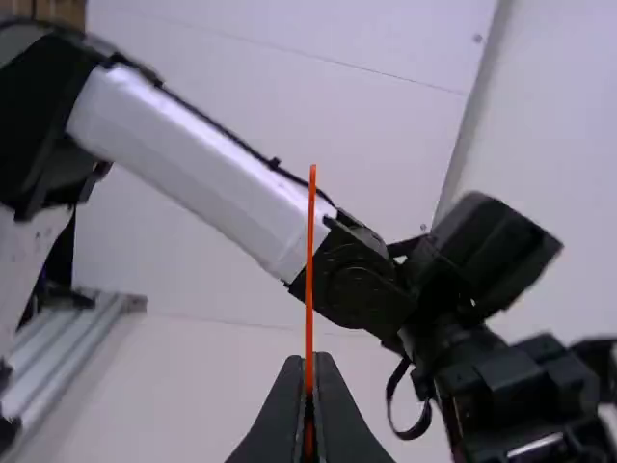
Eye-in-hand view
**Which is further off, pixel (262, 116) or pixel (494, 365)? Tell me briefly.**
Comparing pixel (494, 365) and pixel (262, 116), the more distant object is pixel (262, 116).

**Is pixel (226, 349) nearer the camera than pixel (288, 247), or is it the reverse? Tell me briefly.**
Of pixel (226, 349) and pixel (288, 247), the camera is closer to pixel (288, 247).

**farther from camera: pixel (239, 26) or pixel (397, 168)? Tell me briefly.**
Between pixel (239, 26) and pixel (397, 168), the one lying at greater depth is pixel (397, 168).

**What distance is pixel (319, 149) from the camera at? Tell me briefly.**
The range from the camera to pixel (319, 149) is 79.6 cm.

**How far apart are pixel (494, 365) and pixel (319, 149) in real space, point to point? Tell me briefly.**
The distance of pixel (494, 365) from pixel (319, 149) is about 66.6 cm.

